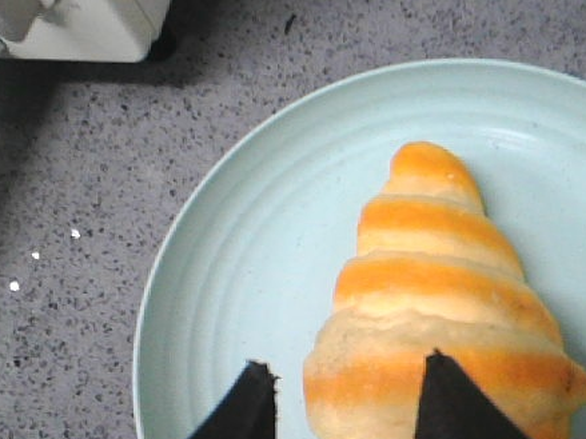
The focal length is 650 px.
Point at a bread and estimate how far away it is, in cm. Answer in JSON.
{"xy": [434, 279], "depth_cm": 18.5}
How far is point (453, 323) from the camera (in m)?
0.177
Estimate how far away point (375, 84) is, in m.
0.250
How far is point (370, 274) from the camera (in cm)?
19.4
